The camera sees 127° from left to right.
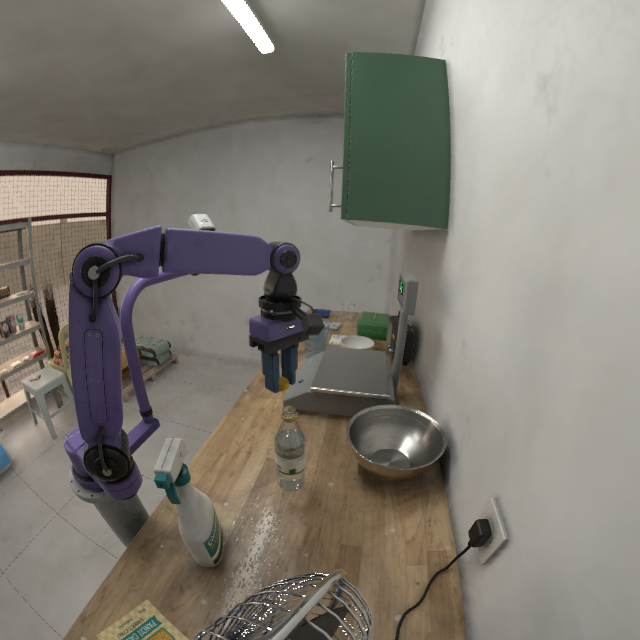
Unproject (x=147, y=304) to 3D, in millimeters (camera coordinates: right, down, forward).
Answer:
(-2163, -194, 3176)

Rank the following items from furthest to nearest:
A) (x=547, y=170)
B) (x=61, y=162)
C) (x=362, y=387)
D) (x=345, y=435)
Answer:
(x=61, y=162), (x=362, y=387), (x=345, y=435), (x=547, y=170)

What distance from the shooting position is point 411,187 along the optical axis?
0.768 metres

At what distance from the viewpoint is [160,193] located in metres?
2.725

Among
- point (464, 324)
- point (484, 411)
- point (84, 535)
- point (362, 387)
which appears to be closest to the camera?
point (484, 411)

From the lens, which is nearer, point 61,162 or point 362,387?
point 362,387

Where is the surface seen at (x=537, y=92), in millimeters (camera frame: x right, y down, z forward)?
(311, -325, 235)

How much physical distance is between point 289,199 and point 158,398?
2222 millimetres

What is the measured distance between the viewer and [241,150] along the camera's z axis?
8.082 ft

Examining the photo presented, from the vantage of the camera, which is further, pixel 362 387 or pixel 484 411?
pixel 362 387

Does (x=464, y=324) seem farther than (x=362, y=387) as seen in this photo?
No

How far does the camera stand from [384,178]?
77.4cm

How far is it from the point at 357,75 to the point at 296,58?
1.076m

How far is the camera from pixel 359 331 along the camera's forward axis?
1.466 meters

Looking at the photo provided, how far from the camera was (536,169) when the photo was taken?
291 mm

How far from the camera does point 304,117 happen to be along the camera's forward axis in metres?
2.277

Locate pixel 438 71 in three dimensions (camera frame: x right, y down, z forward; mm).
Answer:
(378, -793, 624)

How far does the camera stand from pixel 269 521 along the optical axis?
476mm

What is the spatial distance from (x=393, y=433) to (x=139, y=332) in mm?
3690

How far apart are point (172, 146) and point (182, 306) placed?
1873 mm

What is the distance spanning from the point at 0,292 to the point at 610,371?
11.391 feet

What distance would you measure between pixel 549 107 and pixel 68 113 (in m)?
2.970

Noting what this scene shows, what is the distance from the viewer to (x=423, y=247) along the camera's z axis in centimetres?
118.0
